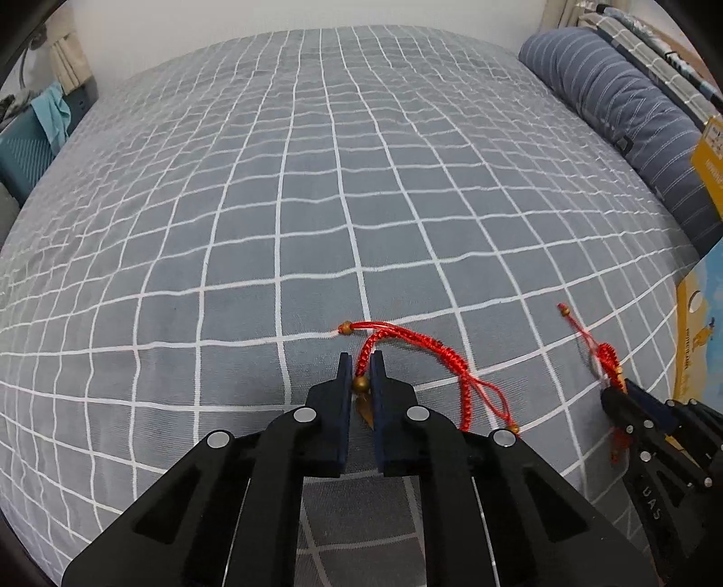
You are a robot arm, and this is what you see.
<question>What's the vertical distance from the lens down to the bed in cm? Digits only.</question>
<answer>13.2</answer>
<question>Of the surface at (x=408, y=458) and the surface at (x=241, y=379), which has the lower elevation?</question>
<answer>surface at (x=241, y=379)</answer>
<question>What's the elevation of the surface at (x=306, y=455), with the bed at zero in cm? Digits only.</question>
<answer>5.8</answer>
